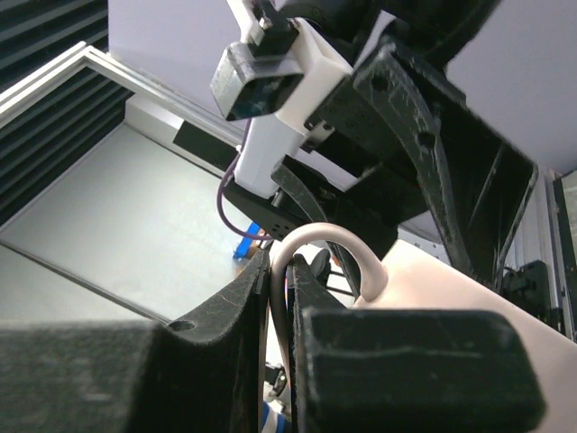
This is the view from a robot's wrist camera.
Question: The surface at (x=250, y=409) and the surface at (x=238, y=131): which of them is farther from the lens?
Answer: the surface at (x=238, y=131)

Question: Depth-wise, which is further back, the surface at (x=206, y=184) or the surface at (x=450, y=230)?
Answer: the surface at (x=206, y=184)

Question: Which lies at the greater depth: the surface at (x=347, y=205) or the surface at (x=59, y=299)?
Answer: the surface at (x=59, y=299)

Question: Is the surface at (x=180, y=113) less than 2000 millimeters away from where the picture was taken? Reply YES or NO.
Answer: YES

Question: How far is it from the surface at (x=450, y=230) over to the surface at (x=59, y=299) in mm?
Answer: 3063 millimeters

